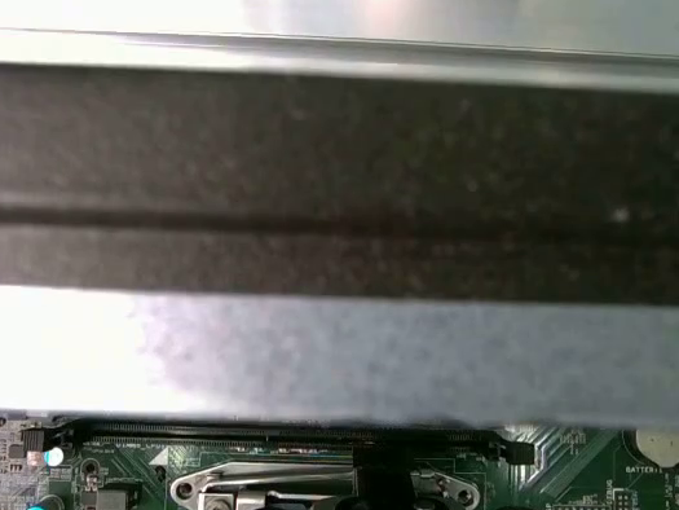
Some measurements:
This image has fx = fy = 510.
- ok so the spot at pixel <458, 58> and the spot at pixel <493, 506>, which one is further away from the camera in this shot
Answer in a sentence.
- Between the spot at pixel <493, 506> and the spot at pixel <458, 58>, the one that lies farther from the camera is the spot at pixel <458, 58>.
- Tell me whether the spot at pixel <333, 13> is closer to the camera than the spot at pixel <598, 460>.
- no
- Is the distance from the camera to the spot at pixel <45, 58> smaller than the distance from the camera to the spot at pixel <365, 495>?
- no
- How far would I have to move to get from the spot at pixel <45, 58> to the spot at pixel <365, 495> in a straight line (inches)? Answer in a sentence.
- Between the spot at pixel <45, 58> and the spot at pixel <365, 495>, the distance is 8.2 inches.
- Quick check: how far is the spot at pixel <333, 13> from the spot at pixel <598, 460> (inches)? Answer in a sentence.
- The 3D distance between the spot at pixel <333, 13> and the spot at pixel <598, 460> comes to 7.7 inches.
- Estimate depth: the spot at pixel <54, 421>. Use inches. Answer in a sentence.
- The distance from the camera to the spot at pixel <54, 421> comes out to 6.3 inches.
